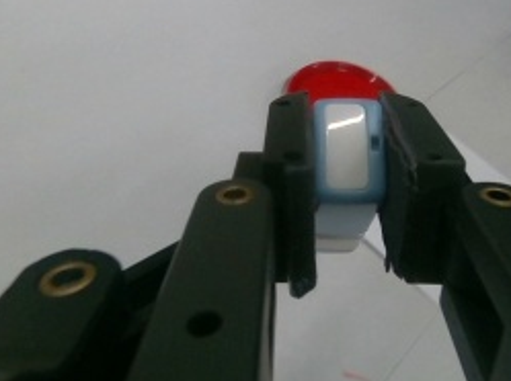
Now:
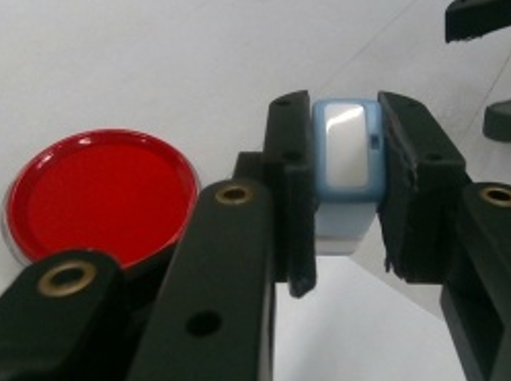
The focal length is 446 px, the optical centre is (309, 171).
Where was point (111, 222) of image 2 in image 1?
hidden
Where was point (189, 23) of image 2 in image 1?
[375, 0]
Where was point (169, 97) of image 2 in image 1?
[368, 50]
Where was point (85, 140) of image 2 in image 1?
[327, 66]
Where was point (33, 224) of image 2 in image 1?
hidden
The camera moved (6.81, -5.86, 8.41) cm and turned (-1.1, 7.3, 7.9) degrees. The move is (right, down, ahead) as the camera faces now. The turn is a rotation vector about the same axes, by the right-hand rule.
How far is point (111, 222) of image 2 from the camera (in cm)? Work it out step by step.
In image 1: hidden, so can't triangulate
Depth ~ 18.4 cm
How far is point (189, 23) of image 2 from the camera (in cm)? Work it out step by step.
In image 1: (375, 0)
Lens distortion: small
With the camera's turn undone = (375, 0) rotated by (1.1, -7.3, -7.9) degrees = (294, -12)
Parallax in x = 294 - 189 = 105 px
Pixels from centre = 294 - 309 = -15 px
Depth = (focal length * move right - pixels from centre * move ahead) / parallax = (446 * 6.81 - (-15) * 8.41) / 105 = (3037.26 - (-126.15)) / 105 = 3163.41 / 105 = 30.1 cm
